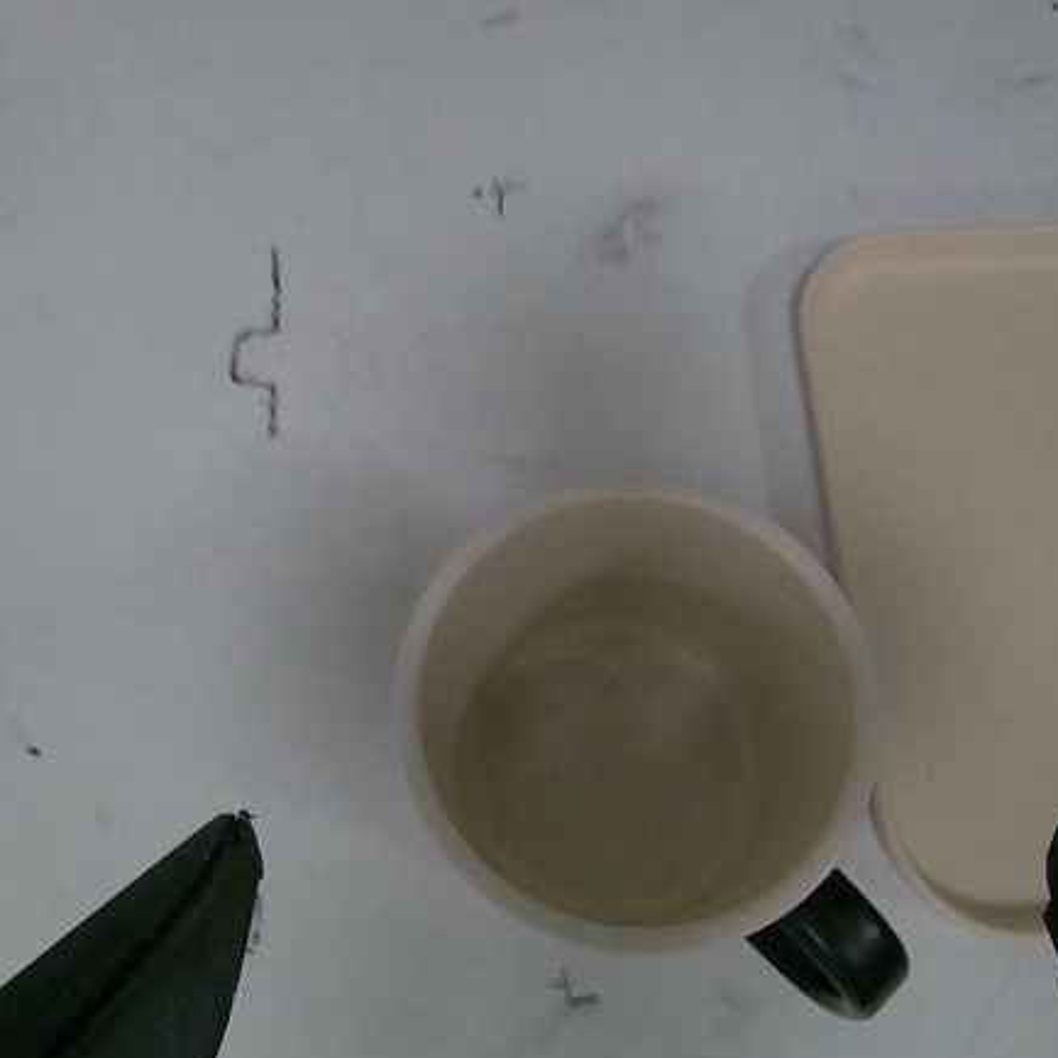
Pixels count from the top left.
nearer of the handle and the mug ... the handle
3D distance between the handle @ column 834, row 946 and the mug @ column 638, row 722 ... 4 in
required jaw opening for the mug ... 4 in
